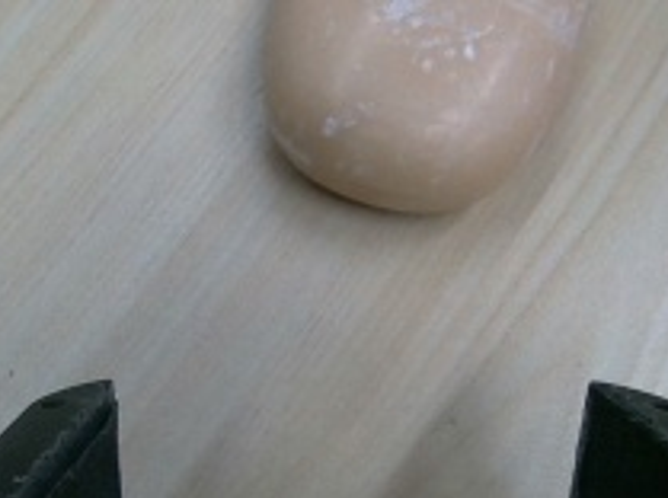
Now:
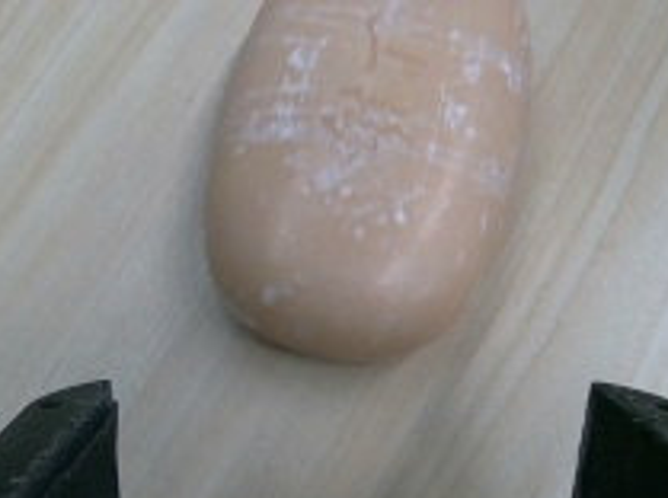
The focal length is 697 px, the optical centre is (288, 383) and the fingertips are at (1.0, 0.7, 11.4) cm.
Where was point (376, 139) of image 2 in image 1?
out of view
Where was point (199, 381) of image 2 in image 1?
[246, 228]
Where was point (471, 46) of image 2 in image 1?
out of view
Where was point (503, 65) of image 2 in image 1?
out of view
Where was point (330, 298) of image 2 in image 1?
[394, 130]
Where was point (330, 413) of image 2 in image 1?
[377, 267]
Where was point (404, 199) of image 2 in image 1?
[474, 35]
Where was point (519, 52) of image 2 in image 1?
out of view
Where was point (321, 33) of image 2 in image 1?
out of view
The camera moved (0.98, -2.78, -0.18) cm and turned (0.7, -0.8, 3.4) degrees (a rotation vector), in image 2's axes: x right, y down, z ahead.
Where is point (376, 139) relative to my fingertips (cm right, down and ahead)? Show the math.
Same point in image 1: out of view, so can't triangulate
Estimated depth: about 12.1 cm
Right of the camera = (x - centre x) * depth / focal length = (376 - 288) * 12.1 / 697 = 1.5 cm
Down from the camera = (y - centre y) * depth / focal length = (139 - 383) * 12.1 / 697 = -4.2 cm
Offset = (right, down, depth) - fingertips = (1.5, -4.2, 12.1) - (1.0, 0.7, 11.4) = (0.5, -4.9, 0.7) cm
Would the fingertips close on that exact spot? no
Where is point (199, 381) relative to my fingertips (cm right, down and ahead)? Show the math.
Same point in image 1: (246, 228)
Lens distortion: small
Without the rotation = (246, 228) rotated by (-0.7, 0.8, -3.4) degrees = (247, 239)
Shift in y = 239 - 381 = -142 px
Pixels from centre = 239 - 383 = -144 px
Depth = (focal length * move down - pixels from centre * move ahead) / shift = (697 * (-2.78) - (-144) * (-0.18)) / (-142) = (-1937.66 - 25.92) / (-142) = -1963.58 / (-142) = 13.8 cm
Right of the camera = (x - centre x) * depth / focal length = (199 - 288) * 13.8 / 697 = -1.8 cm
Down from the camera = (y - centre y) * depth / focal length = (381 - 383) * 13.8 / 697 = 0.0 cm
Offset = (right, down, depth) - fingertips = (-1.8, 0.0, 13.8) - (1.0, 0.7, 11.4) = (-2.8, -0.7, 2.4) cm
Would the fingertips close on that exact spot? no
